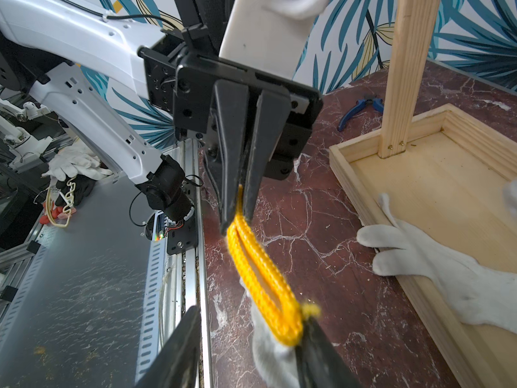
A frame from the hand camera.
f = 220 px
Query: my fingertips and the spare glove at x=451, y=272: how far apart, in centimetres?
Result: About 34.2 cm straight-line.
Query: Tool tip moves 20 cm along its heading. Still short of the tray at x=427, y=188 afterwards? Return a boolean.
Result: True
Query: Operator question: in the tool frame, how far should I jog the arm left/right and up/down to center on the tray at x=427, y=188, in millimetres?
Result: The sideways and vertical offset from the gripper's axis to the tray at x=427, y=188 is 316 mm to the right and 80 mm down.
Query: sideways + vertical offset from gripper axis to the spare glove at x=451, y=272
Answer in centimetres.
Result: Go 27.4 cm to the right and 13.3 cm down.
